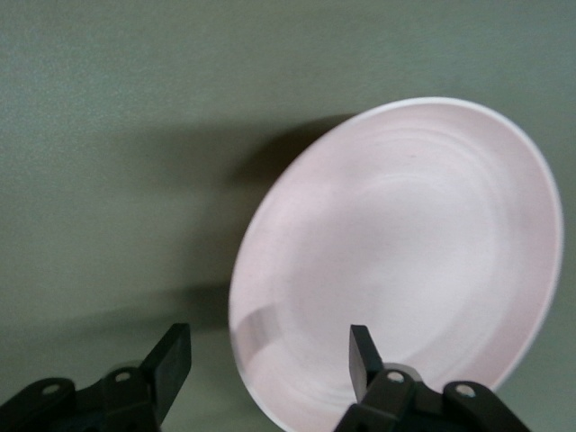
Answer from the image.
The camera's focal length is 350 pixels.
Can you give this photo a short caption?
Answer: Pale plate by a black gripper
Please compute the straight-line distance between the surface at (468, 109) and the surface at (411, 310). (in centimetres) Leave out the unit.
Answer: 12.3
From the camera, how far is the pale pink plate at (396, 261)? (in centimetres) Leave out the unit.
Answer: 20.6
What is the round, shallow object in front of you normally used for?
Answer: Serving or holding food
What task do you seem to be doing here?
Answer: I seem to be handling a plate with the gripper, though whether I'm picking it up or putting it down isn't clear.
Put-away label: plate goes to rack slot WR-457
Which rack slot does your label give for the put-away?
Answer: WR-457
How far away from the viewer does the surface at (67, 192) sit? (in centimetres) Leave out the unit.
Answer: 15.3
